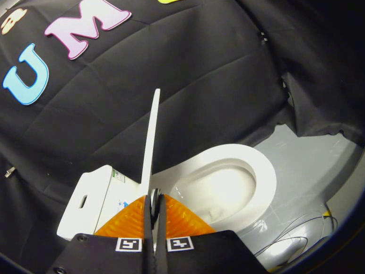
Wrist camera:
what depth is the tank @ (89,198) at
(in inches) ~15.5in
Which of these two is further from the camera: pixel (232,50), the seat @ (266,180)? pixel (232,50)
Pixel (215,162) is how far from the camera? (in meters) ~0.544m
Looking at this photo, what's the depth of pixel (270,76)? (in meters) ~0.760m
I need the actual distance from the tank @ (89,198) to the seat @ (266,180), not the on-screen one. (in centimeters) ~53.3cm
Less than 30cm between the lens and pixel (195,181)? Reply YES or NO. NO
